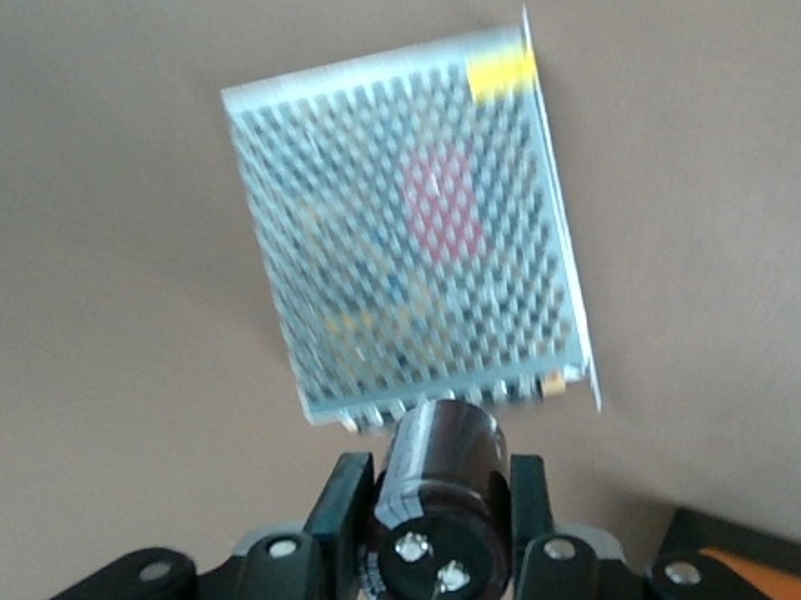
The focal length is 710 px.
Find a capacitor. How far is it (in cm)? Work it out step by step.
Location: (435, 548)
Opposite edges: (371, 515), (509, 515)
Size in the image = 509 - 371 = 138 px
Real size ≈ 2.6 cm
Depth = focal length · real size / size in the image = 710 · 2.6 / 138 = 13.4 cm
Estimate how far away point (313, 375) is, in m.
0.23
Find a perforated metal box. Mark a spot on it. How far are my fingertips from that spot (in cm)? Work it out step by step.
Where the fingertips would meet: pixel (439, 521), depth ≈ 16.4 cm
Perforated metal box: pixel (398, 170), depth ≈ 21.6 cm
Forward = object depth - fingertip depth = 21.6 - 16.4 = 5.2 cm
Right of the fingertips ≈ -1.6 cm
Down from the fingertips ≈ -8.8 cm
Straight-line distance = √(forward² + right² + down²) = √(5.2² + (-1.6)² + (-8.8)²) = 10.3 cm
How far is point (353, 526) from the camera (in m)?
0.14
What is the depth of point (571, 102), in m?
0.25
